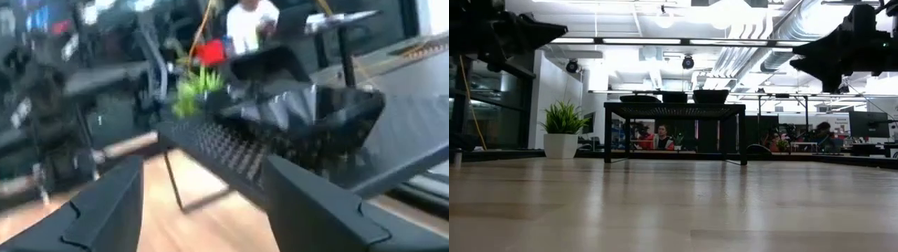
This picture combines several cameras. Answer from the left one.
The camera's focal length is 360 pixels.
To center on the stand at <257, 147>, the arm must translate right.
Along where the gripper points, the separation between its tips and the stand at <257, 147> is 203 mm.
